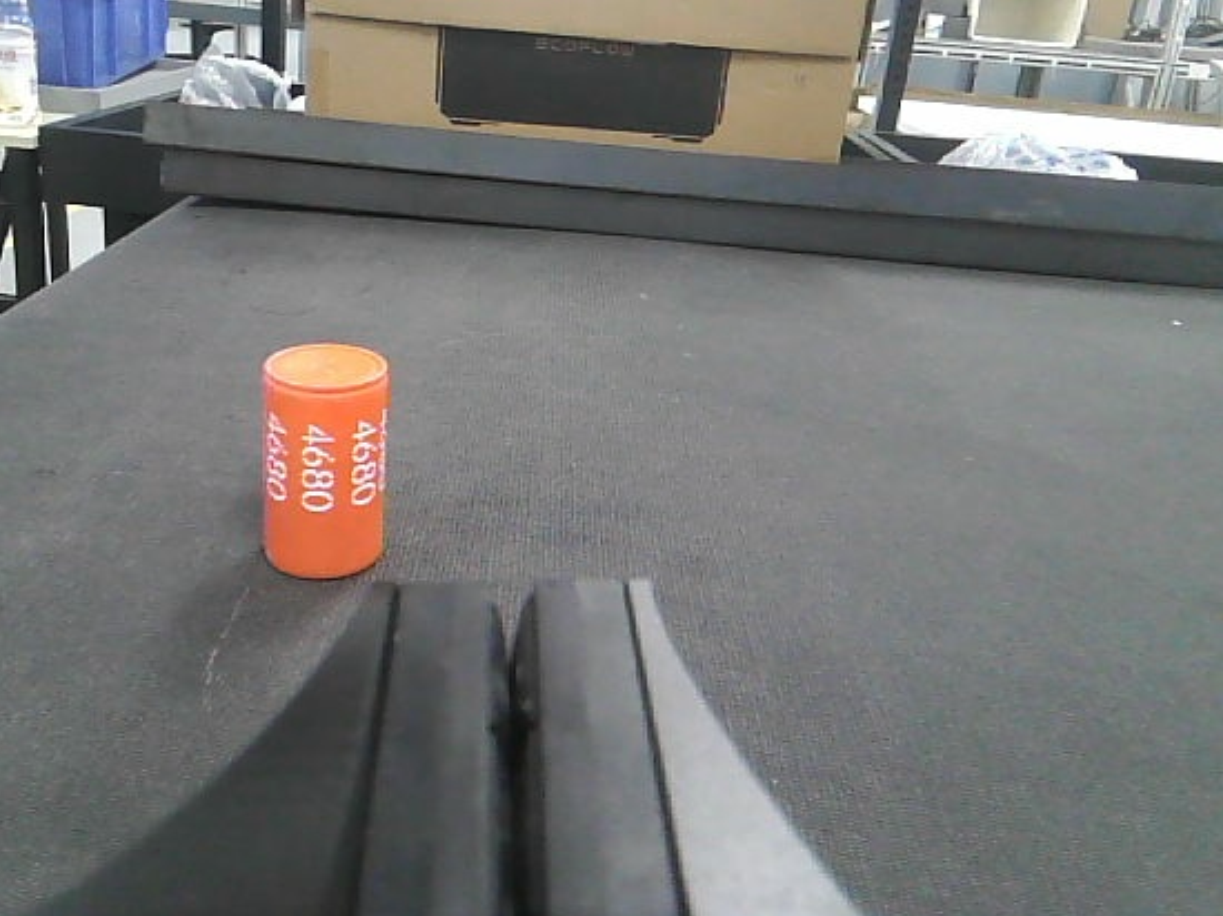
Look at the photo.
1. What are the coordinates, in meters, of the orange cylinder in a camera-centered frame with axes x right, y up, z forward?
(-0.059, -0.044, 0.388)
